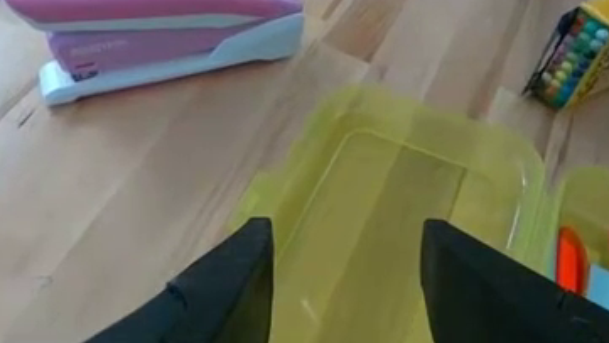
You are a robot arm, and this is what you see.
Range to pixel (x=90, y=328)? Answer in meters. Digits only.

0.278

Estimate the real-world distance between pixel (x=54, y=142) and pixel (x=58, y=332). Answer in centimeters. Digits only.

11.5

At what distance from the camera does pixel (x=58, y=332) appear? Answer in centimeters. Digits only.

27.5

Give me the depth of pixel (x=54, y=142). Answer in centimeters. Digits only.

32.9

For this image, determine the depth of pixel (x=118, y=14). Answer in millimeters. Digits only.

301

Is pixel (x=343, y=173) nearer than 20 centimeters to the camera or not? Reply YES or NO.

NO

